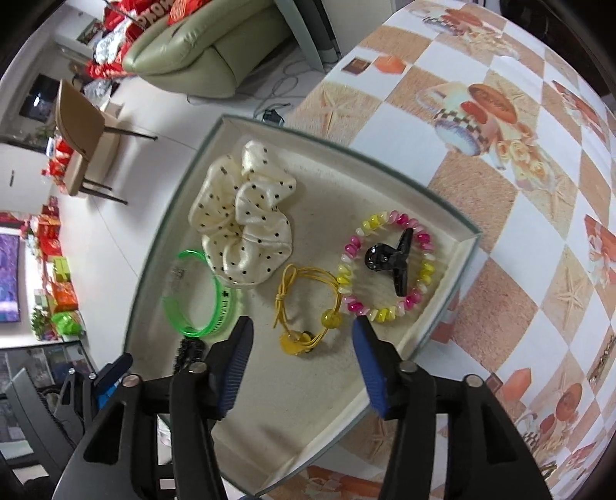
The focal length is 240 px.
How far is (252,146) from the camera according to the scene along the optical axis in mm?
140

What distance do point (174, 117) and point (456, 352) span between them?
5.196 feet

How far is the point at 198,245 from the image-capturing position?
0.650 ft

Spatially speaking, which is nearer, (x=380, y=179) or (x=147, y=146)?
(x=380, y=179)

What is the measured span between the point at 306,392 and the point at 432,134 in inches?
8.75

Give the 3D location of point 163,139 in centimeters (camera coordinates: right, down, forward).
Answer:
(-81.6, -72.2, 108.4)

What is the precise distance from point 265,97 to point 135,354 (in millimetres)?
1058

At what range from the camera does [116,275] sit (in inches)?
45.93

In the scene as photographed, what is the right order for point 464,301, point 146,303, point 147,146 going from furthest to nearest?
point 147,146 → point 146,303 → point 464,301

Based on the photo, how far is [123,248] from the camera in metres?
1.146

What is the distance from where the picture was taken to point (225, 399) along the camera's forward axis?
6.7 centimetres

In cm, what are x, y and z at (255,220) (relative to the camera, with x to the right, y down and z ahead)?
(-2.9, -2.7, 14.8)

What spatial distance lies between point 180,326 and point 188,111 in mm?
1356

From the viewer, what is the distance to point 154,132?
1.133m

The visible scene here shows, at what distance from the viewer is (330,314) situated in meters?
0.151

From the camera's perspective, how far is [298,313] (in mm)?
166

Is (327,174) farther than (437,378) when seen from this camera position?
Yes

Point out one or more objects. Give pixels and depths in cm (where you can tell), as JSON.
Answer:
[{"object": "tray", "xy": [304, 408], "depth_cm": 16.2}, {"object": "scrunchie", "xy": [243, 215], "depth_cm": 14.5}, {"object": "checkered tablecloth", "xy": [501, 192]}, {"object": "bangle", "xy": [200, 298]}, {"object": "yellow hair tie", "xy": [304, 308]}]
